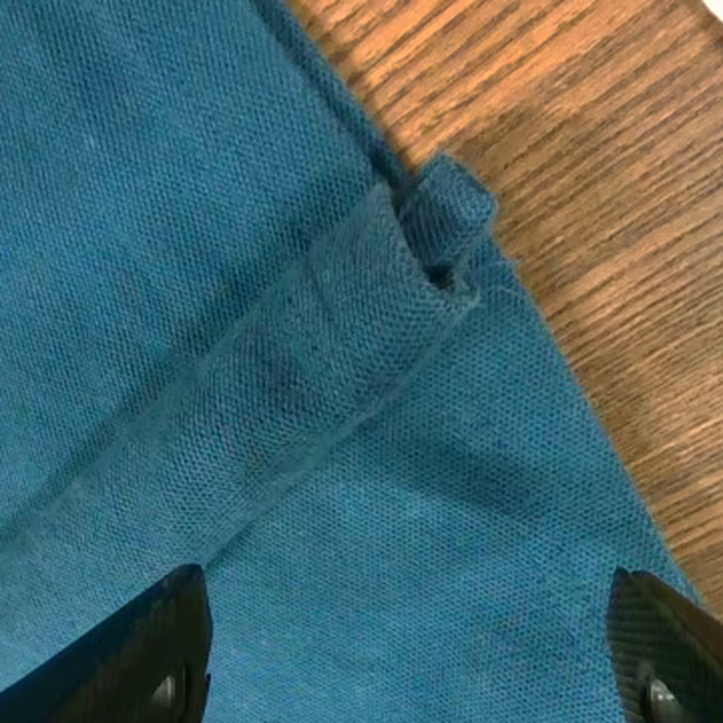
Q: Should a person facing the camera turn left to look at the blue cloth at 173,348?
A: no
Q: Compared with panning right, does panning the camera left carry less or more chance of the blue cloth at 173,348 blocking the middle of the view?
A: more
